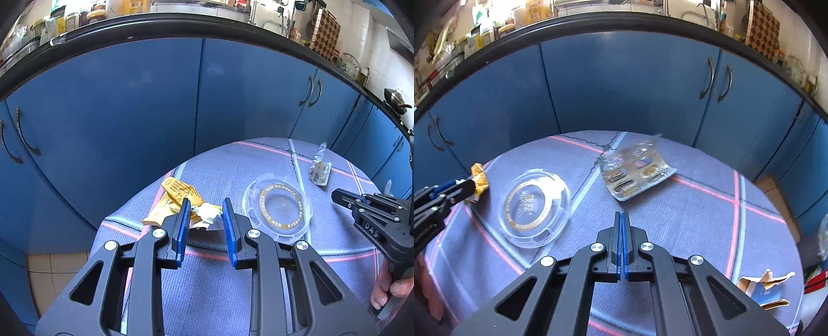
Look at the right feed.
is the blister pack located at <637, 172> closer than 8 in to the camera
Yes

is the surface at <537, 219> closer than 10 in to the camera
Yes

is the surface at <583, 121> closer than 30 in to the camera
Yes

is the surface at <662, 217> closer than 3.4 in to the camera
No

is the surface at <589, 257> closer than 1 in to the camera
No

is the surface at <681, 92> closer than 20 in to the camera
Yes

